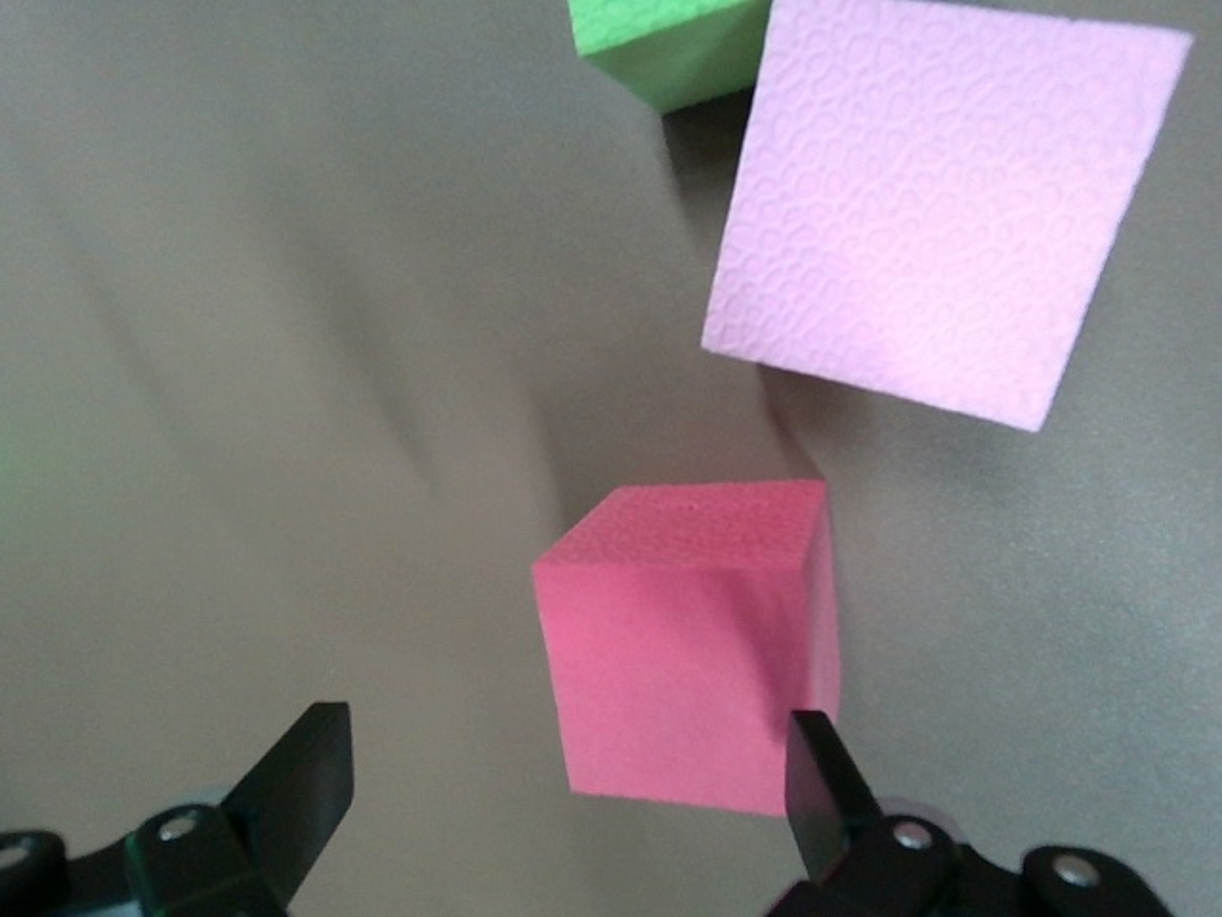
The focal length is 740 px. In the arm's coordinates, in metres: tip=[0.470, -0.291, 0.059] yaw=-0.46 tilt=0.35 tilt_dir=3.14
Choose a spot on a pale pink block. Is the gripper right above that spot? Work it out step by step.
Pale pink block: pixel (944, 157)
Spot straight below the gripper: (583, 725)
Gap right in the picture ≈ 0.068 m
Gap up in the picture ≈ 0.118 m
Picture right, in the arm's axes = (cos(yaw), sin(yaw)) = (cos(-0.46), sin(-0.46)) = (0.896, -0.444)
Picture up, in the arm's axes = (-sin(yaw), cos(yaw)) = (0.444, 0.896)
Move = gap right × picture right + gap up × picture up = 0.068 × (0.896, -0.444) + 0.118 × (0.444, 0.896) = (0.113, 0.076) m
Goal = tip + move = (0.470, -0.291) + (0.113, 0.076) = (0.583, -0.215) m
Distance to move = √(0.113² + 0.076²) = 0.136 m
Lined up (within 0.02 m)? 0.136 ≥ 0.02, so no
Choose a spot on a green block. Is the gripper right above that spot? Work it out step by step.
Green block: pixel (680, 52)
Spot straight below the gripper: (583, 725)
Gap right in the picture ≈ 0.021 m
Gap up in the picture ≈ 0.143 m
Picture right, in the arm's axes = (cos(yaw), sin(yaw)) = (cos(-0.46), sin(-0.46)) = (0.896, -0.444)
Picture up, in the arm's axes = (-sin(yaw), cos(yaw)) = (0.444, 0.896)
Move = gap right × picture right + gap up × picture up = 0.021 × (0.896, -0.444) + 0.143 × (0.444, 0.896) = (0.082, 0.119) m
Goal = tip + move = (0.470, -0.291) + (0.082, 0.119) = (0.552, -0.172) m
Distance to move = √(0.082² + 0.119²) = 0.145 m
Lined up (within 0.02 m)? 0.145 ≥ 0.02, so no
